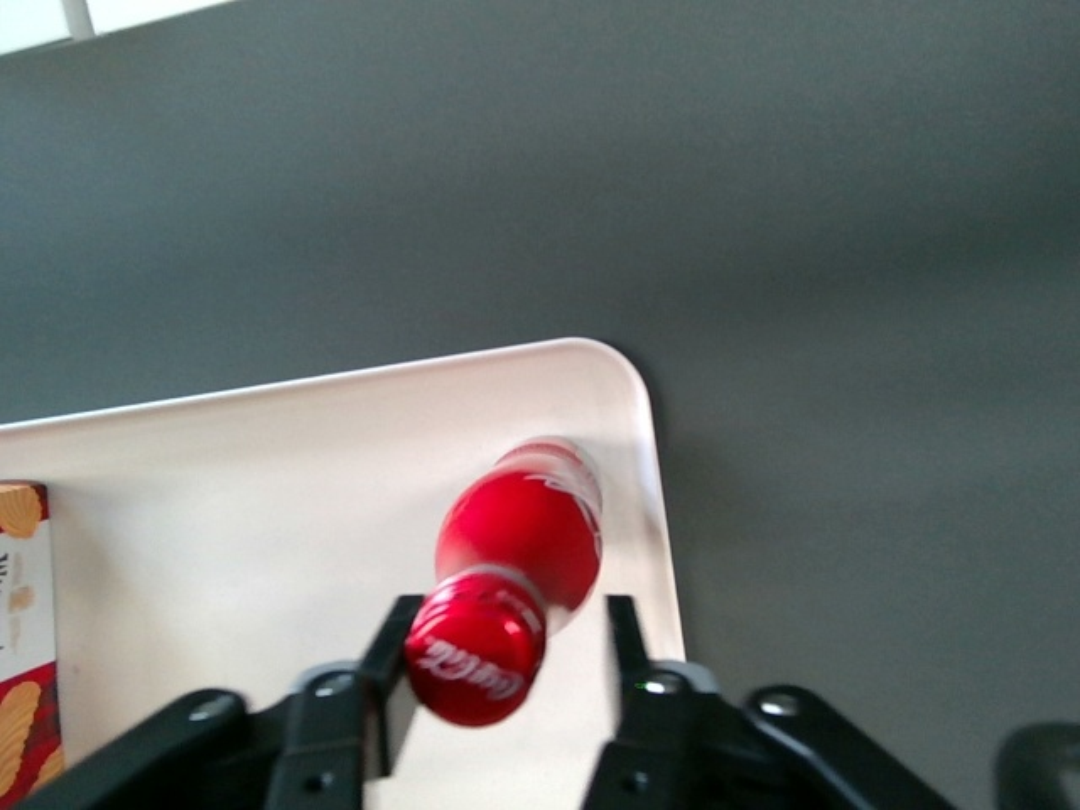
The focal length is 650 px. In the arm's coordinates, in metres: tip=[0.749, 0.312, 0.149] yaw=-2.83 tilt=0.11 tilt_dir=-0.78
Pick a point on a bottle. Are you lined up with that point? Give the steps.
Bottle: pixel (517, 540)
Going straight down, the gripper lands at: (506, 629)
Offset right in the picture: about 0.002 m
Offset up in the picture: about 0.019 m
Picture right, in the arm's axes = (cos(yaw), sin(yaw)) = (cos(-2.83), sin(-2.83)) = (-0.952, -0.307)
Picture up, in the arm's axes = (-sin(yaw), cos(yaw)) = (0.307, -0.952)
Move = offset right * picture right + offset up * picture up = 0.002 * (-0.952, -0.307) + 0.019 * (0.307, -0.952) = (0.004, -0.019) m
Goal = tip + move = (0.749, 0.312) + (0.004, -0.019) = (0.753, 0.293) m
Length of the move = sqrt(0.004^2 + (-0.019)^2) = 0.019 m
Lined up (within 0.02 m)? 0.019 < 0.02, so yes
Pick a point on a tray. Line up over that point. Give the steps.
Tray: pixel (253, 507)
Going straight down, the gripper lands at: (506, 629)
Offset right in the picture: about -0.143 m
Offset up in the picture: about 0.002 m
Picture right, in the arm's axes = (cos(yaw), sin(yaw)) = (cos(-2.83), sin(-2.83)) = (-0.952, -0.307)
Picture up, in the arm's axes = (-sin(yaw), cos(yaw)) = (0.307, -0.952)
Move = offset right * picture right + offset up * picture up = -0.143 * (-0.952, -0.307) + 0.002 * (0.307, -0.952) = (0.137, 0.042) m
Goal = tip + move = (0.749, 0.312) + (0.137, 0.042) = (0.886, 0.354) m
Length of the move = sqrt(0.137^2 + 0.042^2) = 0.143 m
Lined up to begin with (within 0.02 m)? 0.143 >= 0.02, so no
